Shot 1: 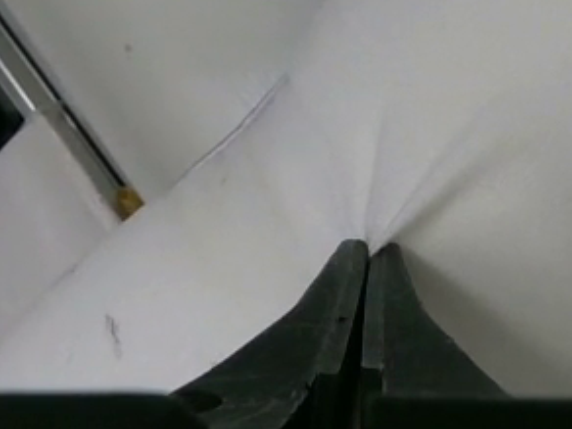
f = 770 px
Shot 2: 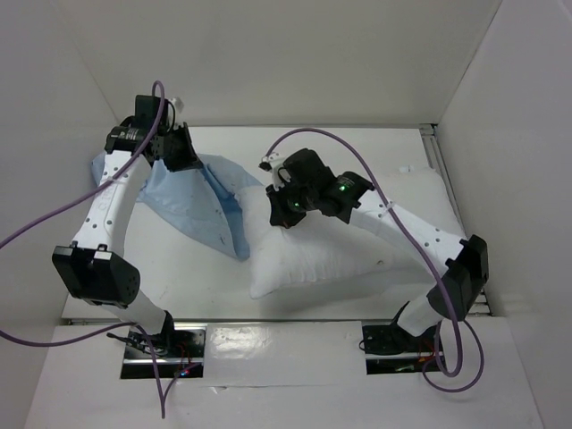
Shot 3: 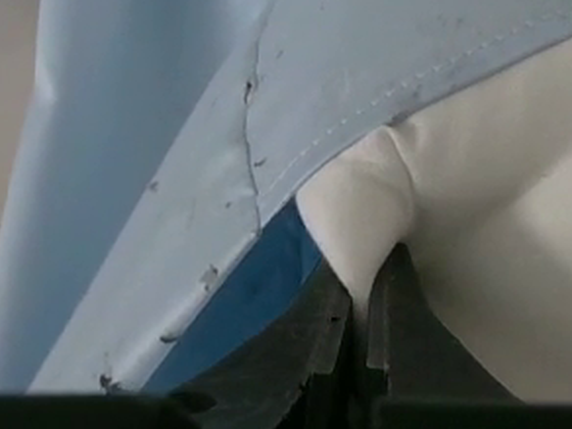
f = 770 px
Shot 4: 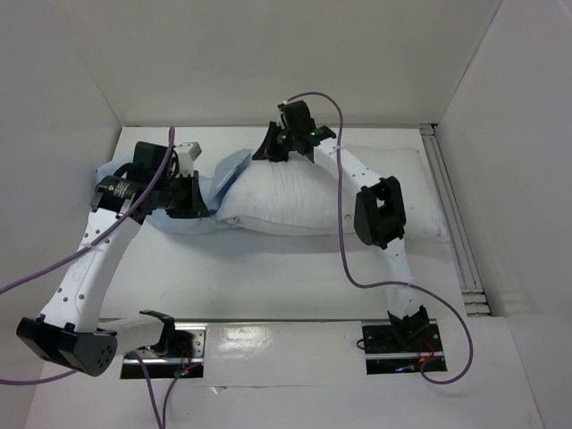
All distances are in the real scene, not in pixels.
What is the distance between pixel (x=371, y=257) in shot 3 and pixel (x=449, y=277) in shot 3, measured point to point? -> 2.1 cm
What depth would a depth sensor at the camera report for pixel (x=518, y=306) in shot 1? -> 14.0 cm
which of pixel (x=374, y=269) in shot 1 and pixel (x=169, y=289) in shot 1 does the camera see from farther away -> pixel (x=169, y=289) in shot 1
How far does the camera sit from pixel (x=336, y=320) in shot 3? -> 10.1 cm
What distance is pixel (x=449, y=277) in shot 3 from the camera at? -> 13.8 cm
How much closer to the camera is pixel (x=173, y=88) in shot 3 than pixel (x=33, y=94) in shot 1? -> 7.2 cm
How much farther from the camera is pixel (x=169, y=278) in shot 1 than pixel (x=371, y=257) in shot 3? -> 5.5 cm
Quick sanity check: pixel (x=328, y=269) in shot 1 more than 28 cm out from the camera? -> nope
